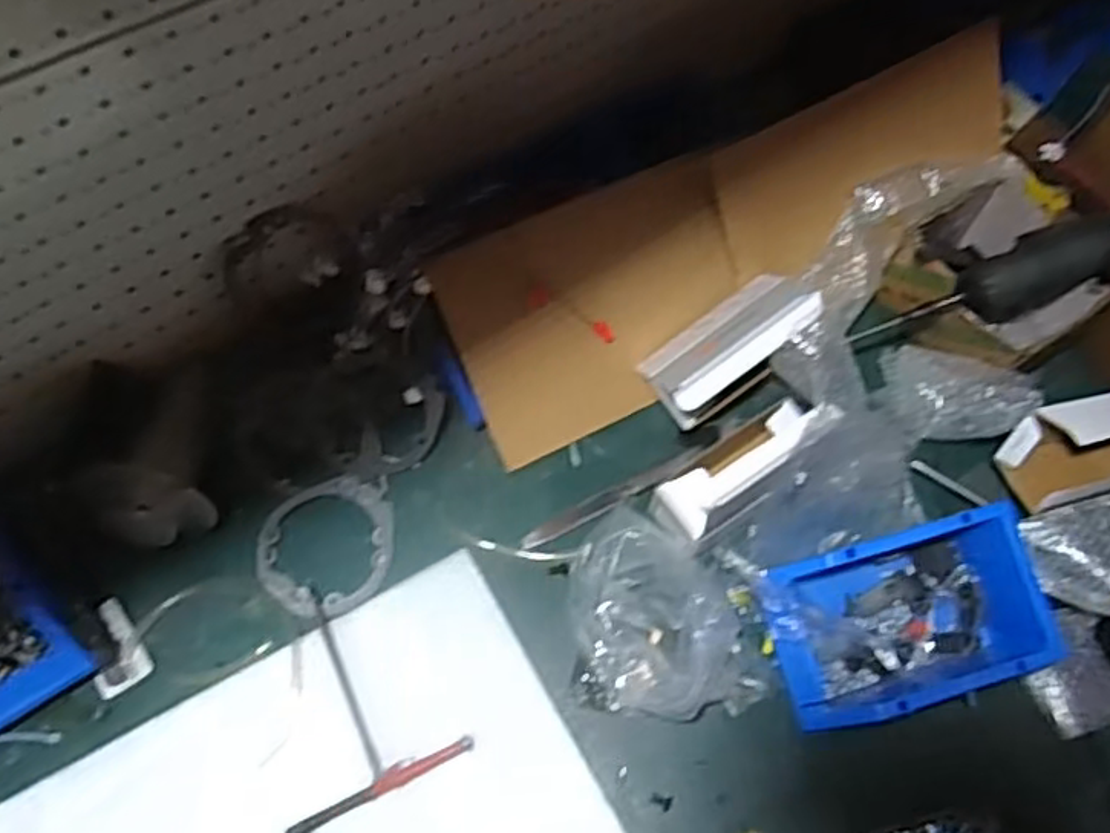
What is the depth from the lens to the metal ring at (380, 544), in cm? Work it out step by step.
Edge pixels: (332, 478), (331, 620)
Real size across the line of sight ≈ 10.9 cm
Size in pixels = √((332 − 331)² + (620 − 478)²) = 142 px
Focal length ≈ 910 px
Depth = focal length × real size / size in pixels = 910 × 10.9 / 142 = 69.9 cm
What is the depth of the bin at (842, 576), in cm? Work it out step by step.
Edge pixels: (774, 659), (1038, 580)
Real size across the line of sight ≈ 19.8 cm
Size in pixels = √((1038 − 774)² + (659 − 580)²) = 276 px
Depth = focal length × real size / size in pixels = 910 × 19.8 / 276 = 65.3 cm
